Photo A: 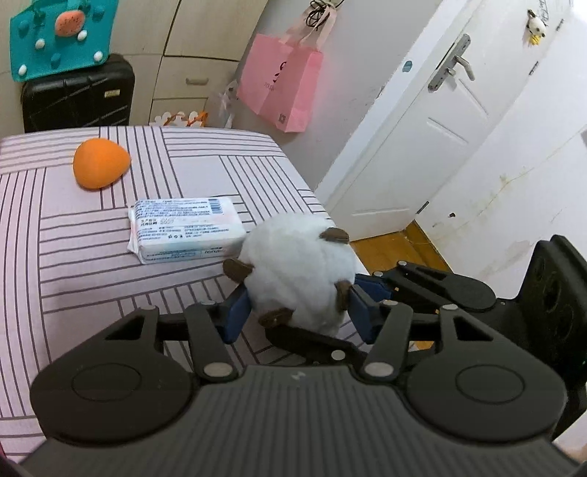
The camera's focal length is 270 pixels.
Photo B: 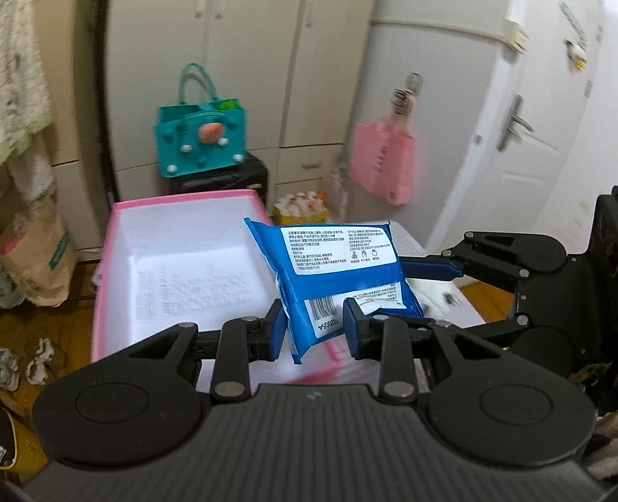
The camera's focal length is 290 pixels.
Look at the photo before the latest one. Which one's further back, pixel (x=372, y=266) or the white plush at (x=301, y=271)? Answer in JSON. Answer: {"estimate": "pixel (x=372, y=266)"}
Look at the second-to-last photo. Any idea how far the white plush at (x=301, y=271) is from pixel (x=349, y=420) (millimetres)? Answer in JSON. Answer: {"estimate_mm": 102}
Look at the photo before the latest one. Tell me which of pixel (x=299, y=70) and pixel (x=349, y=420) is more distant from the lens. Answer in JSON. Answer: {"estimate": "pixel (x=299, y=70)"}
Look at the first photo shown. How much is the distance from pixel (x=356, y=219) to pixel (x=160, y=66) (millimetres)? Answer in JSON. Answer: {"estimate_mm": 1005}
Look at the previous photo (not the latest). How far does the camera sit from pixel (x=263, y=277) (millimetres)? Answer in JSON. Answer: {"estimate_mm": 144}
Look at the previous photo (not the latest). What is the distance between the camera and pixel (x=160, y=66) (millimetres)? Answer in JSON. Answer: {"estimate_mm": 778}
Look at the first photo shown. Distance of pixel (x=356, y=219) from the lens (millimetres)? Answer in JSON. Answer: {"estimate_mm": 1161}
